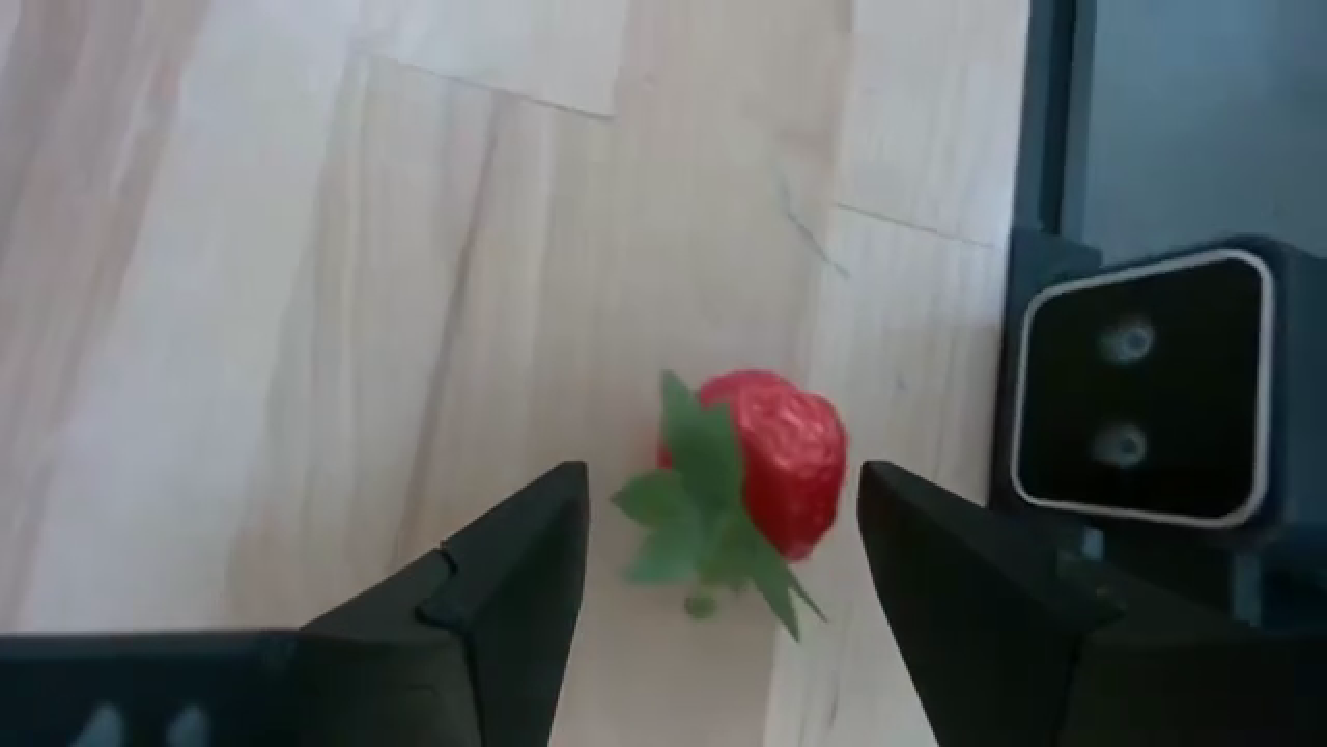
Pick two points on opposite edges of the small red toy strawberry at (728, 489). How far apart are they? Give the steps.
Actual size ≈ 4.7 cm
Edges: (704, 615), (752, 369)
Size in pixels = √((752 - 704)² + (615 - 369)²) = 251 px
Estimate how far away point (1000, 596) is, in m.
0.069
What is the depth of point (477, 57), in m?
0.125
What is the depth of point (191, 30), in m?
0.113
